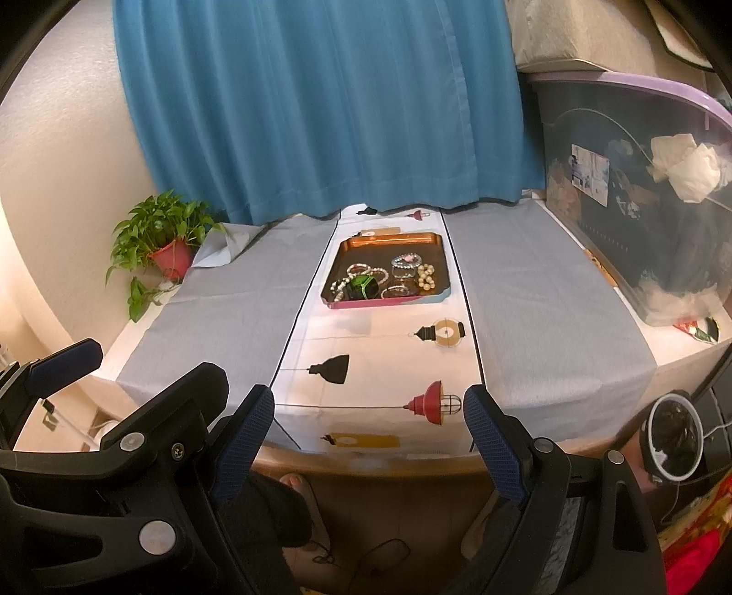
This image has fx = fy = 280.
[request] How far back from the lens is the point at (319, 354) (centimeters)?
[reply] It's 45.8 centimeters away.
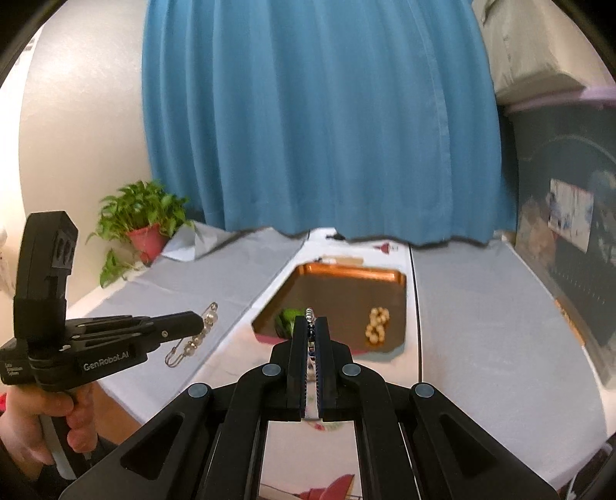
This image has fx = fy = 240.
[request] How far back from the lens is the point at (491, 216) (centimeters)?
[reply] It's 49.8 centimeters away.
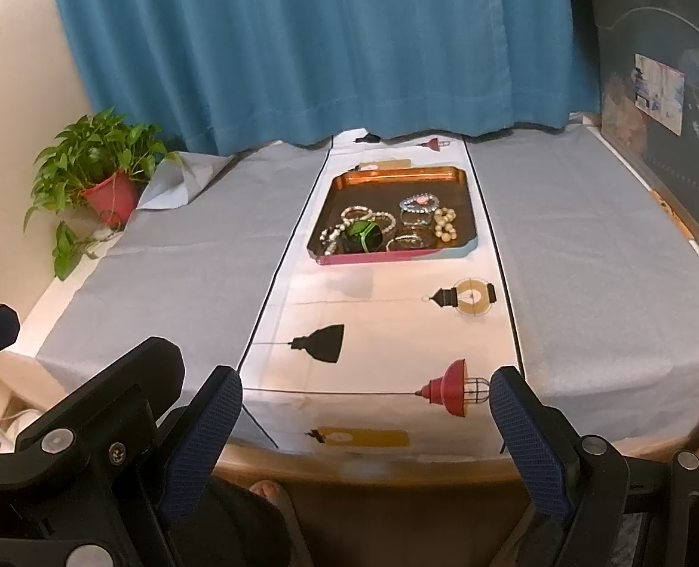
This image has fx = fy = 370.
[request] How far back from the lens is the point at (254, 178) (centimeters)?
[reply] It's 82.7 centimeters away.
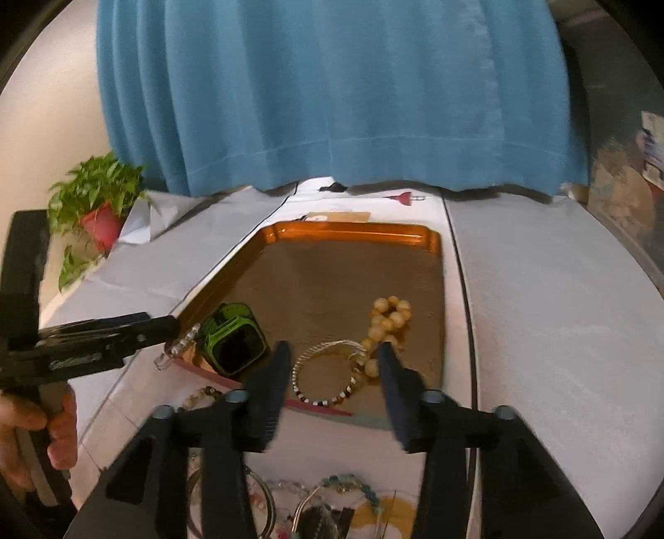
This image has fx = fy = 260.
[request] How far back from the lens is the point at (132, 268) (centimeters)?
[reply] It's 40.8 centimeters away.
